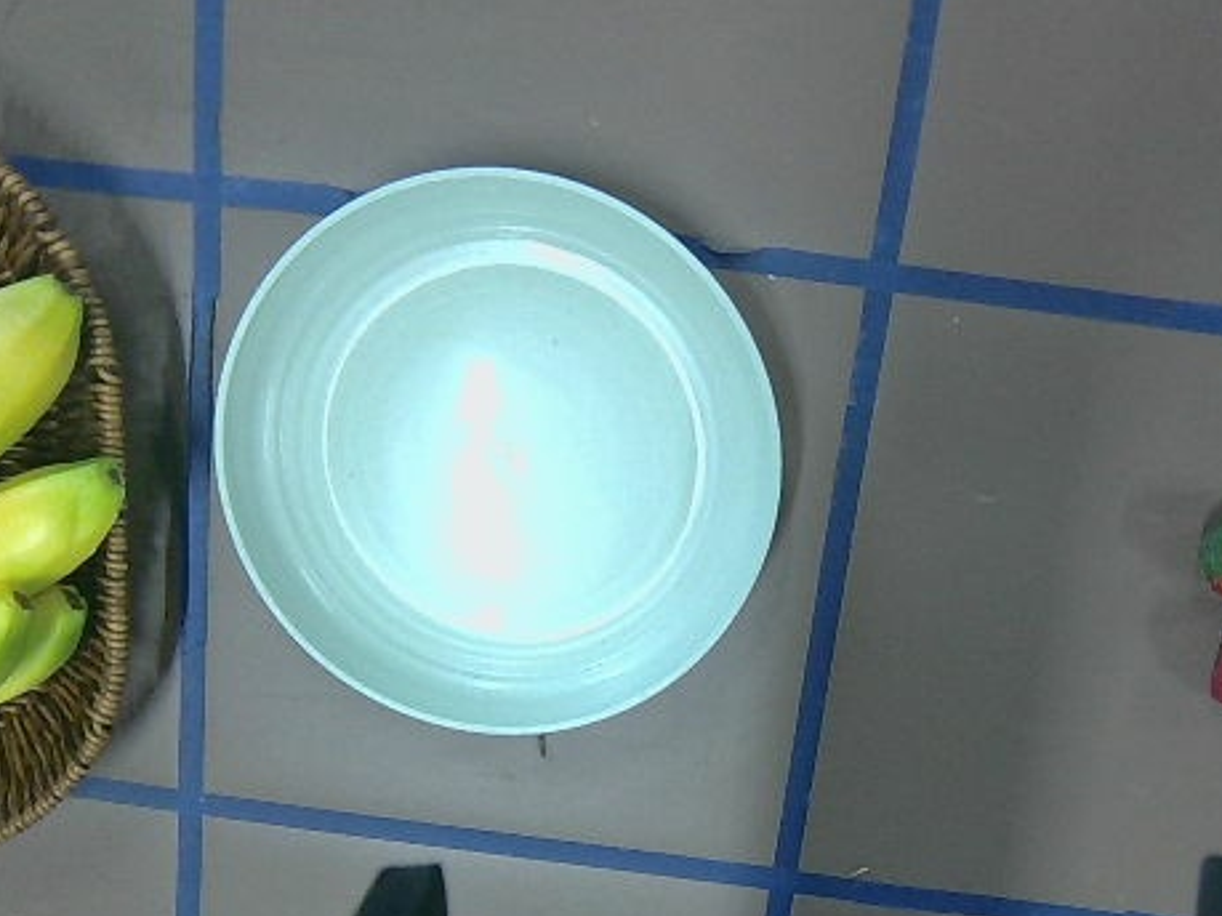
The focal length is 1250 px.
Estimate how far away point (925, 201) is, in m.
0.43
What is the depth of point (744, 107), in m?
0.42
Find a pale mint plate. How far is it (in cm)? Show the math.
Location: (499, 430)
Edge pixels: (216, 450), (778, 450)
Size in pixels = 778 - 216 = 562 px
Actual size ≈ 19.4 cm
Depth = focal length * actual size / size in pixels = 1250 * 19.4 / 562 = 43.1 cm
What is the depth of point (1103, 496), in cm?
45.3
